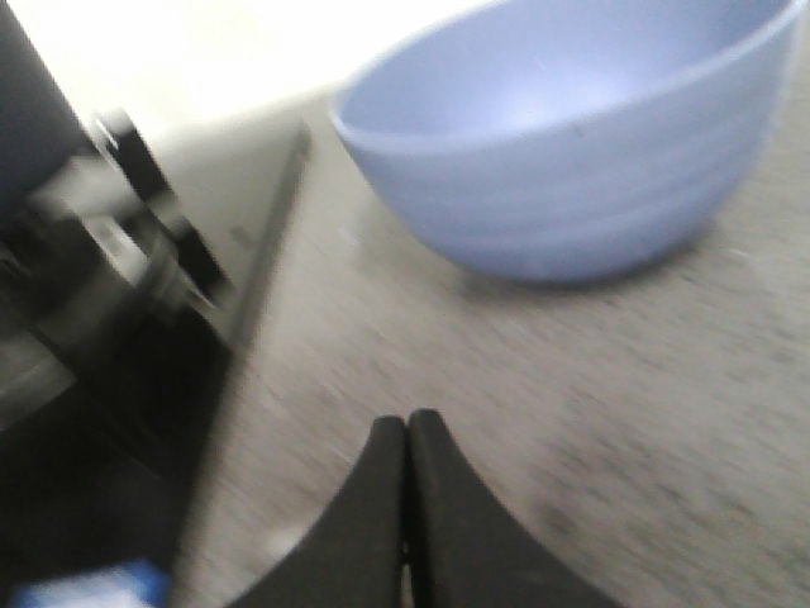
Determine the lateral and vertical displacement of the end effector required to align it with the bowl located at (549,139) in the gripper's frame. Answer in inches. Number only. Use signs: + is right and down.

[1.3, -2.1]

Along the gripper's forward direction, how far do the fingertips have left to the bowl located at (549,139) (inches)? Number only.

2.0

